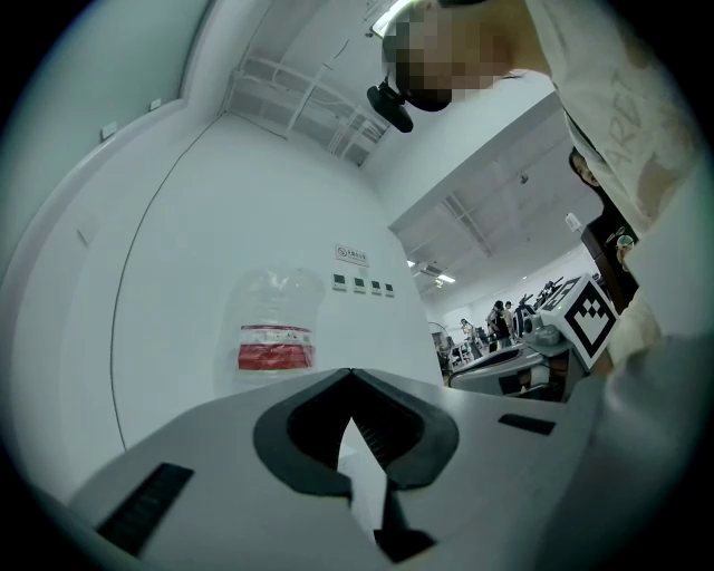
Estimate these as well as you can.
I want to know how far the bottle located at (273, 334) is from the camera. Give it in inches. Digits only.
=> 14.7
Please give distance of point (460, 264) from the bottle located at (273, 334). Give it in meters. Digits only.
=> 6.047
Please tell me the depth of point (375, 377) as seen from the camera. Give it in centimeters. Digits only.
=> 9.3
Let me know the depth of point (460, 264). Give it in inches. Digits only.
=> 200.7
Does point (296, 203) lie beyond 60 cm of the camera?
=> yes
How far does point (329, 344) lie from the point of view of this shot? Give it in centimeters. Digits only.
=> 74.1
